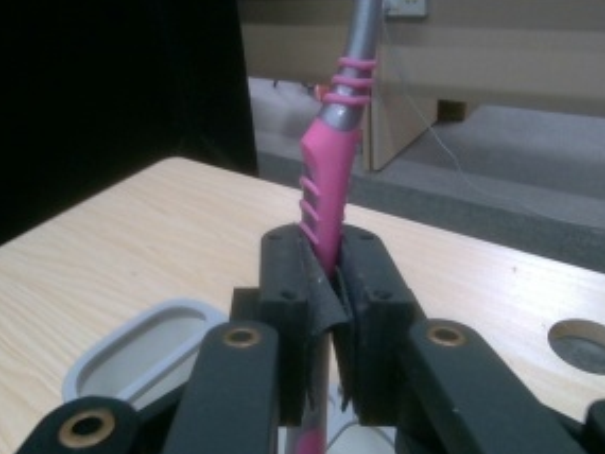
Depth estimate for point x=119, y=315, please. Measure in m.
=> About 0.391 m from the camera.
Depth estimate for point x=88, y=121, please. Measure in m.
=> About 0.990 m from the camera.
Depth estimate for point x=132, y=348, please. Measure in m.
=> About 0.217 m from the camera.
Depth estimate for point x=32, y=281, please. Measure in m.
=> About 0.439 m from the camera.
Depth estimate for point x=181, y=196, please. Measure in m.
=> About 0.552 m from the camera.
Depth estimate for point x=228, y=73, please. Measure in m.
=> About 1.329 m from the camera.
